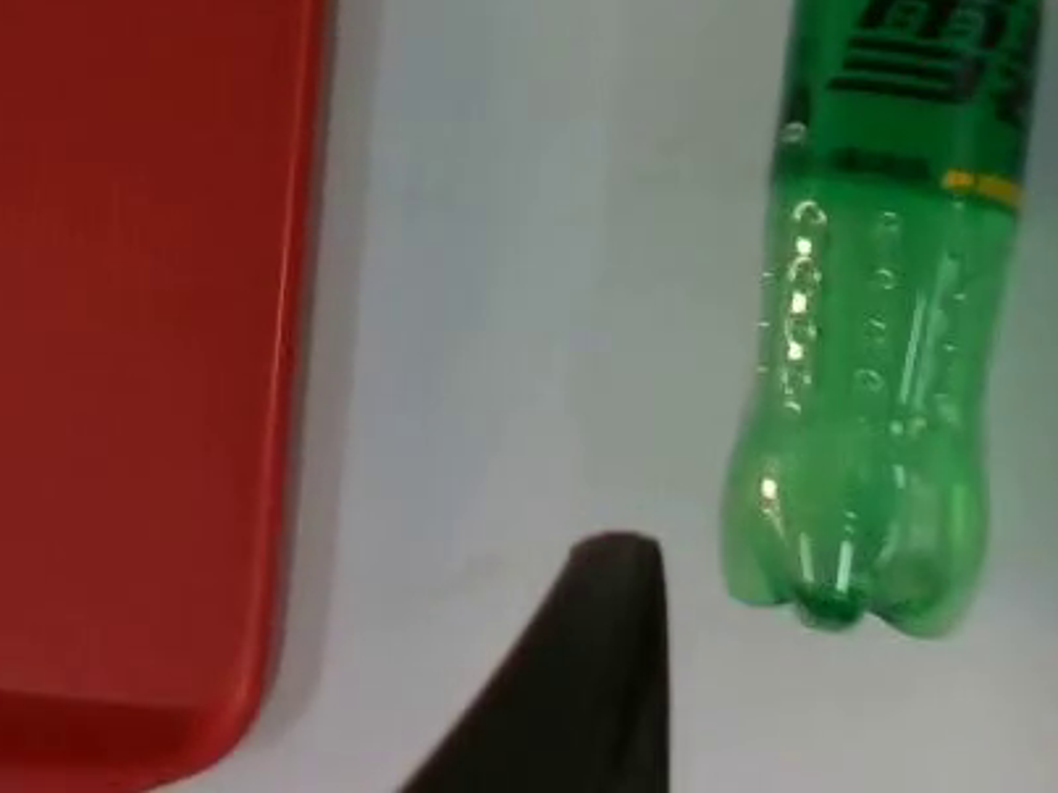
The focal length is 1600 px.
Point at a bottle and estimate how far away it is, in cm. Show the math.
Position in the image: (857, 479)
Endpoints: (783, 111), (1028, 139)
Span in the image = √((1028 - 783)² + (139 - 111)²) = 247 px
Real span ≈ 5.6 cm
Depth = focal length × real span / span in the image = 1600 × 5.6 / 247 = 36.3 cm
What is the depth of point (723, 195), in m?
0.42
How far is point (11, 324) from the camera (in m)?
0.44
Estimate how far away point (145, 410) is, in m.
0.43
